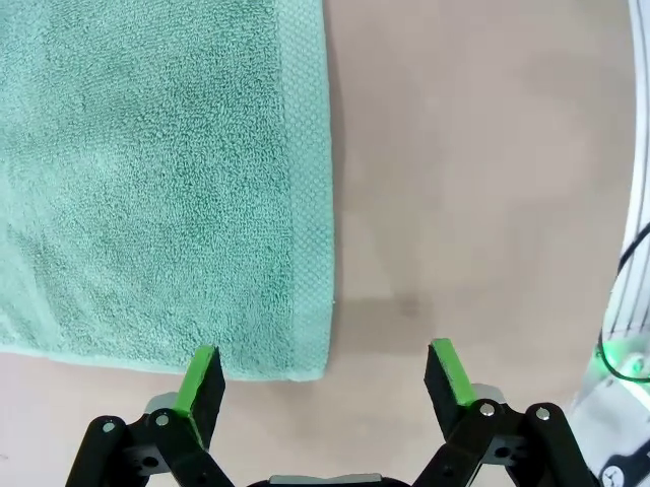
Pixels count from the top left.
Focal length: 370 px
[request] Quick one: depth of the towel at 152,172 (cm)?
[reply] about 13.8cm
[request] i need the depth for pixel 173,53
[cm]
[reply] about 12.2cm
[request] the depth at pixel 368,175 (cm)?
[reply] about 13.9cm
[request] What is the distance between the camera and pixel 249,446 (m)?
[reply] about 0.190m
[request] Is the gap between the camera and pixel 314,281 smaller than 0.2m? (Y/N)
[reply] Y
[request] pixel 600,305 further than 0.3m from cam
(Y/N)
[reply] N
